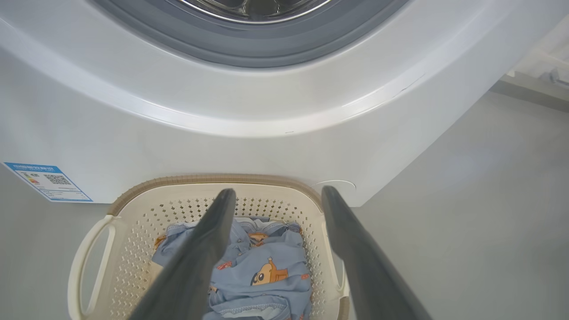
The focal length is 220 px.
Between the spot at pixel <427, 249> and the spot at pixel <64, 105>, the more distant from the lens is the spot at pixel <427, 249>.
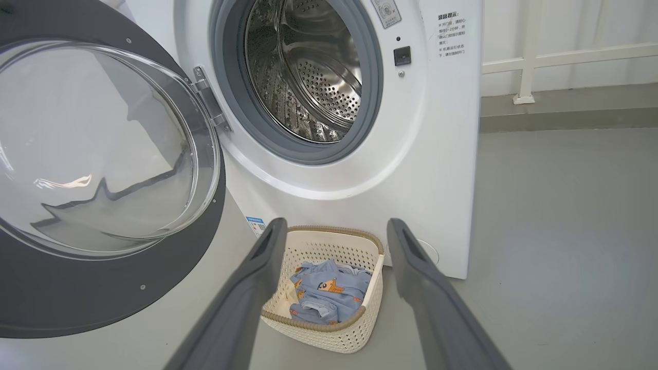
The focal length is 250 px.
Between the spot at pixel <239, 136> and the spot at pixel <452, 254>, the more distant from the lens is the spot at pixel <239, 136>.
